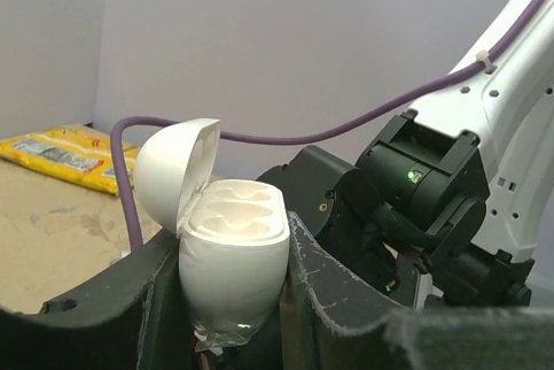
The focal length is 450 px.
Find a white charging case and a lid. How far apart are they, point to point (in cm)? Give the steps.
White charging case: pixel (229, 225), depth ≈ 10.0 cm
Lid: pixel (173, 164), depth ≈ 9.7 cm
Offset across the image ≈ 1.8 cm
Depth offset = 10.0 - 9.7 = 0.3 cm
Total distance = √(offset across the image² + depth offset²) = √(1.8² + 0.3²) = 1.8 cm
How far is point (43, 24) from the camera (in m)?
0.804
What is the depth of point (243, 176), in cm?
87.3
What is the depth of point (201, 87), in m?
0.874
